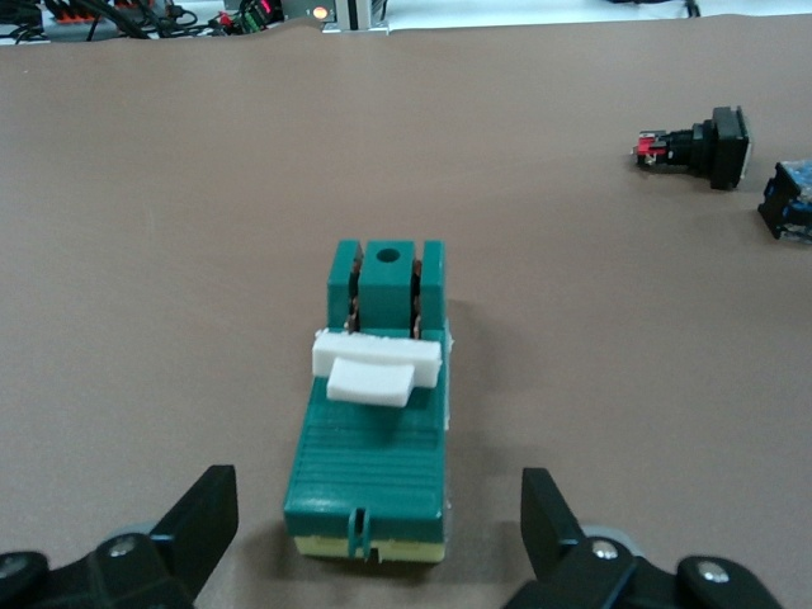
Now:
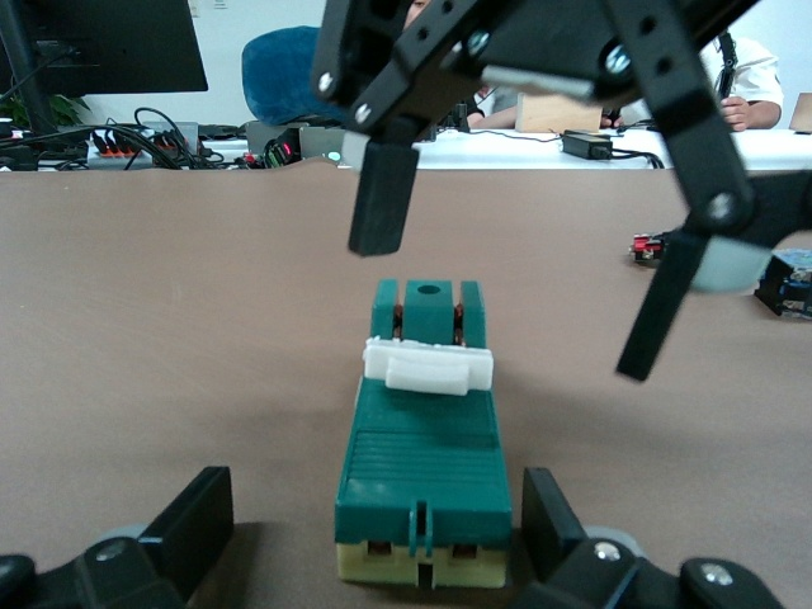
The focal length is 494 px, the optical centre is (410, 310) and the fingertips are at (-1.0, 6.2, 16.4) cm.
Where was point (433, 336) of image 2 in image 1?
[388, 317]
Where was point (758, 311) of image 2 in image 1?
[758, 233]
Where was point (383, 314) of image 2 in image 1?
[339, 290]
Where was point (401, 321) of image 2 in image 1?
[357, 294]
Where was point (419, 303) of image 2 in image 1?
[376, 278]
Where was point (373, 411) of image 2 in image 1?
[324, 403]
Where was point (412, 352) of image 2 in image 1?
[359, 350]
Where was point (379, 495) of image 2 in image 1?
[322, 500]
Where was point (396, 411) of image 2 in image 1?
[346, 405]
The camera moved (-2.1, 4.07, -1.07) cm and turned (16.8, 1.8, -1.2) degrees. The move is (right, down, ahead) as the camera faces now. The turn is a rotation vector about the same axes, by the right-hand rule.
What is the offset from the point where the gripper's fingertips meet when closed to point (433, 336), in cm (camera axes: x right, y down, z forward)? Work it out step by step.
In image 1: (388, 317)
Lens distortion: small
With the camera's turn undone = (388, 317) rotated by (-16.8, -1.8, 1.2) degrees = (369, 466)
Disparity in y = 466 − 336 = 130 px
Pixels from centre = 466 − 310 = 156 px
Depth = (focal length × move down − pixels from centre × move ahead) ÷ disparity = (494 × 4.07 − 156 × (-1.07)) ÷ 130 = (2010.58 − (-166.92)) ÷ 130 = 2177.5 ÷ 130 = 16.8 cm
Right of the camera = (x − centre x) × depth ÷ focal length = (433 − 410) × 16.8 ÷ 494 = 0.8 cm
Down from the camera = (y − centre y) × depth ÷ focal length = (336 − 310) × 16.8 ÷ 494 = 0.9 cm
From the fingertips = (right, down, depth) − fingertips = (0.8, 0.9, 16.8) − (-1.0, 6.2, 16.4) = (1.8, -5.3, 0.4) cm
Between the fingers? no
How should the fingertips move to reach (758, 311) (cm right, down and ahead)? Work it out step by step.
In image 1: (758, 233)
Lens distortion: small
With the camera's turn undone = (758, 233) rotated by (-16.8, -1.8, 1.2) degrees = (735, 386)
Disparity in y = 386 − 311 = 75 px
Pixels from centre = 386 − 310 = 76 px
Depth = (focal length × move down − pixels from centre × move ahead) ÷ disparity = (494 × 4.07 − 76 × (-1.07)) ÷ 75 = (2010.58 − (-81.32)) ÷ 75 = 2091.9 ÷ 75 = 27.9 cm
Right of the camera ≈ 19.9 cm
Down from the camera ≈ 0.1 cm
From the fingertips = (right, down, depth) − fingertips = (19.9, 0.1, 27.9) − (-1.0, 6.2, 16.4) = (20.9, -6.1, 11.5) cm
Between the fingers? no
